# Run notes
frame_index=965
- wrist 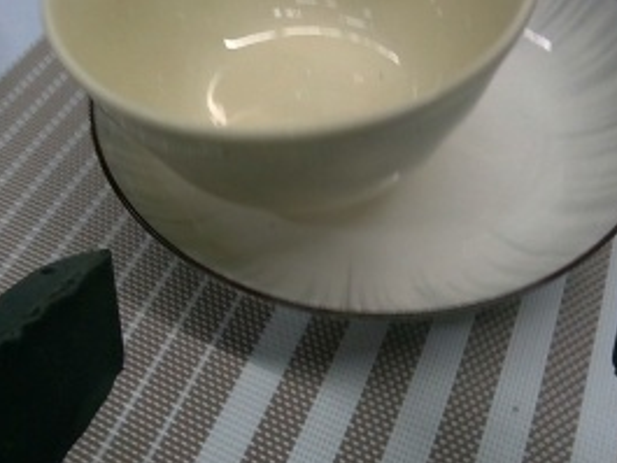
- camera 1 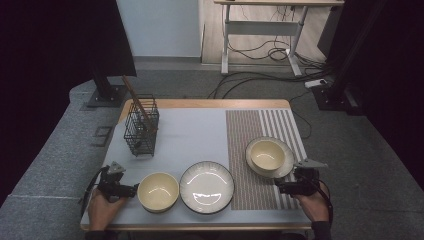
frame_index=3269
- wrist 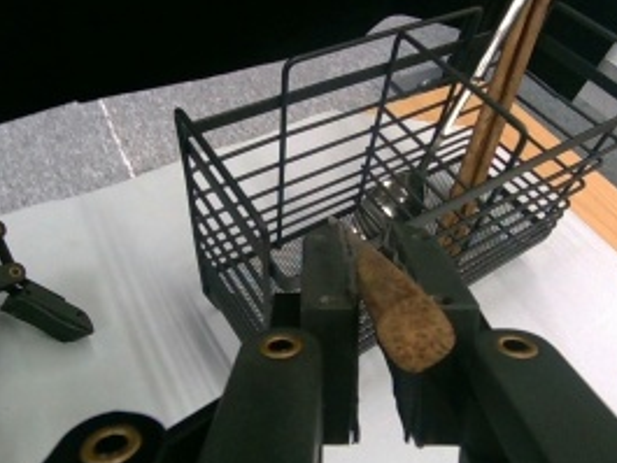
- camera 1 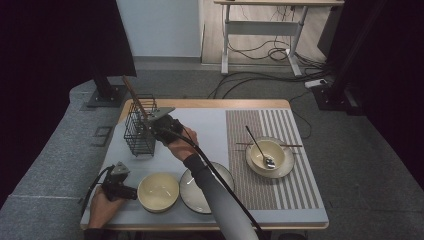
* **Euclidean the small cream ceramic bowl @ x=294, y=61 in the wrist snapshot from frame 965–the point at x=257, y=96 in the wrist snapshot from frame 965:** 0.8 inches
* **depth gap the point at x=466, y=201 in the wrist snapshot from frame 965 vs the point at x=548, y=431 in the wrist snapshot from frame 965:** 1.1 inches
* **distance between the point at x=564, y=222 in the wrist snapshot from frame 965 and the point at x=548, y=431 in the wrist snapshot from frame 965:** 2.3 inches
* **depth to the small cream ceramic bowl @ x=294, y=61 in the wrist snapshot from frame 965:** 7.4 inches
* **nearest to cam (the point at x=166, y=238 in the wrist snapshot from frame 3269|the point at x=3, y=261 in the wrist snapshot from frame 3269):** the point at x=3, y=261 in the wrist snapshot from frame 3269
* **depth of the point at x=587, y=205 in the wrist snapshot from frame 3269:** 15.9 inches
